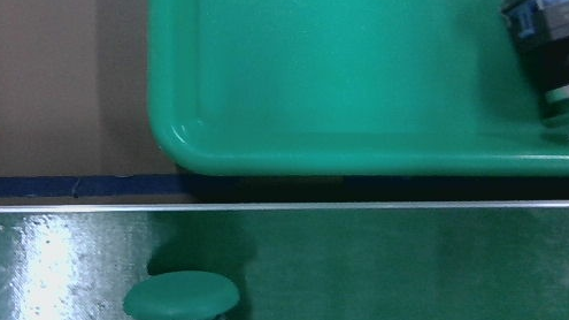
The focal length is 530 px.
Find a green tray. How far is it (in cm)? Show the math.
Position in the image: (318, 48)
Edge pixels: (150, 48), (512, 48)
Size in the image = 512 - 150 = 362 px
Physical size ≈ 17.6 cm
Distance = focal length * physical size / size in the image = 530 * 17.6 / 362 = 25.8 cm
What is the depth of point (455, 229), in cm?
19.9
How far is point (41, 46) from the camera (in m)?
0.26
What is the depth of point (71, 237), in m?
0.20
